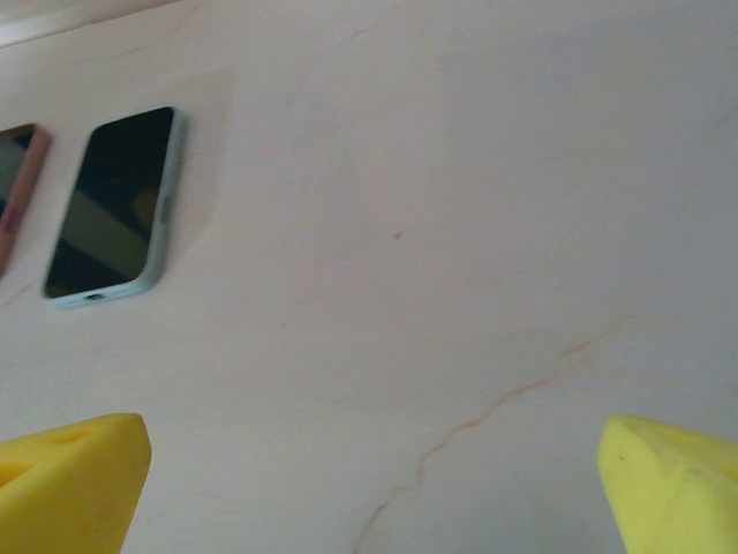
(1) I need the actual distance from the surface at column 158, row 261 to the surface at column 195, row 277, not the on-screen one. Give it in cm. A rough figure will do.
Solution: Approximately 3cm.
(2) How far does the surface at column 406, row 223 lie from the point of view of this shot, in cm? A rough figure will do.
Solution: Approximately 24cm.
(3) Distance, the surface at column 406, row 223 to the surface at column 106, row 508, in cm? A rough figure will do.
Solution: Approximately 19cm.
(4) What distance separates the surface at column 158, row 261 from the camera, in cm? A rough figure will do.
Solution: Approximately 26cm.
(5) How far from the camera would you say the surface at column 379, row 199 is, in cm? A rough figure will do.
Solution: Approximately 25cm.
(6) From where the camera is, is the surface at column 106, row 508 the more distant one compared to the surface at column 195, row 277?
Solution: Nope.
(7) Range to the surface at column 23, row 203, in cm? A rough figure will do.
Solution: Approximately 32cm.
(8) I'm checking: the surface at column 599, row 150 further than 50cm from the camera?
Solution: Nope.
